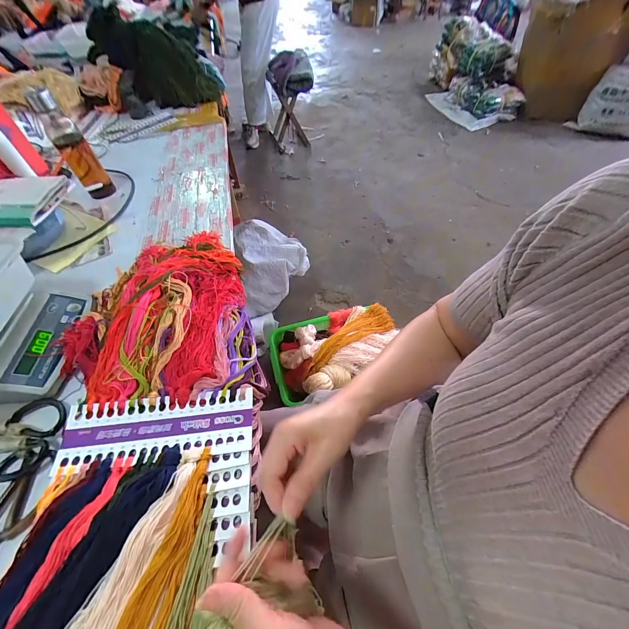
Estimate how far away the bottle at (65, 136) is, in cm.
71.0
